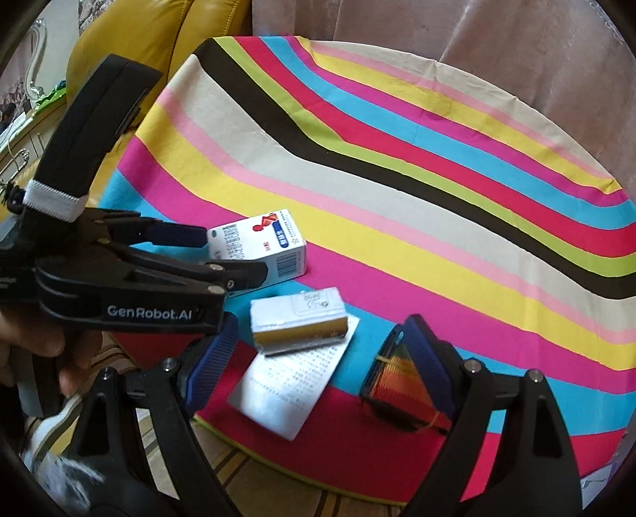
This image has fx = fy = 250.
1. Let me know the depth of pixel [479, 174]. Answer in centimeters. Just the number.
34.3
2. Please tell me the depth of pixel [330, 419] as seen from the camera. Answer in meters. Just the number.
0.129
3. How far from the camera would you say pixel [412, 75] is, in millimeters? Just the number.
373
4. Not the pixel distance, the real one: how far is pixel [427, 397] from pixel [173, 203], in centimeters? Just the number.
29.6
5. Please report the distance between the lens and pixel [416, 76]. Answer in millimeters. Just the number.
371
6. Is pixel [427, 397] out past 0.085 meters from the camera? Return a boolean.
true
